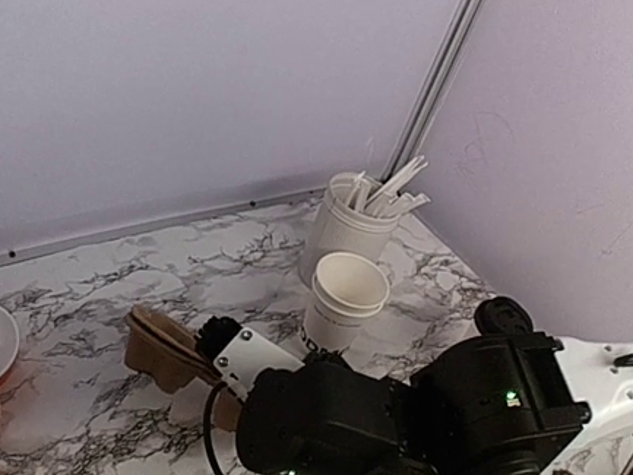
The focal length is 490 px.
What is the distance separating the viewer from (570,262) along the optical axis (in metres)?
0.789

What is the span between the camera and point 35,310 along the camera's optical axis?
0.542 metres

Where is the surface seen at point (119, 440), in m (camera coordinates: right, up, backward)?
(-0.207, -0.210, -0.458)

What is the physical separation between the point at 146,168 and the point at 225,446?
40.1 cm

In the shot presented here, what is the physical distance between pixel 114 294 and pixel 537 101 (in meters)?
0.739

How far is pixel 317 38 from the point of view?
70.4 cm

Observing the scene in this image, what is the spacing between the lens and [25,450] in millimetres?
411

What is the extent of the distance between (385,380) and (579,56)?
0.702m

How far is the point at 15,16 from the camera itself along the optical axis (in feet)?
1.390

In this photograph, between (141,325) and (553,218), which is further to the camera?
(553,218)

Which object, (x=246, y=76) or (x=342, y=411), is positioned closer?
(x=342, y=411)

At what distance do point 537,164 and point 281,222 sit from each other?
459 mm

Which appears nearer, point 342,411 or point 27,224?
point 342,411

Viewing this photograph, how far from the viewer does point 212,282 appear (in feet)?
2.205

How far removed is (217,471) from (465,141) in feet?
2.429

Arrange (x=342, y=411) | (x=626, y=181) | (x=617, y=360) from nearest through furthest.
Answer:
(x=342, y=411) < (x=617, y=360) < (x=626, y=181)

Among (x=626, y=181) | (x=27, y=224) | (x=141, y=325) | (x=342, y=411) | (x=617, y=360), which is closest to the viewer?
(x=342, y=411)

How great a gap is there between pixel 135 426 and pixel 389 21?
0.699m

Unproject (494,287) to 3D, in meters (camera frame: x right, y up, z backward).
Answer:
(0.350, -0.097, -0.925)

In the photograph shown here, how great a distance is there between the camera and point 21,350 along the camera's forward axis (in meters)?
0.494

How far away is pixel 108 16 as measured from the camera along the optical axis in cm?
49.5

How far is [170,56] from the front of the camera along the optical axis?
580 mm

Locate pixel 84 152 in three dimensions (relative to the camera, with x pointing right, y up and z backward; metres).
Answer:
(-0.304, 0.112, -0.593)
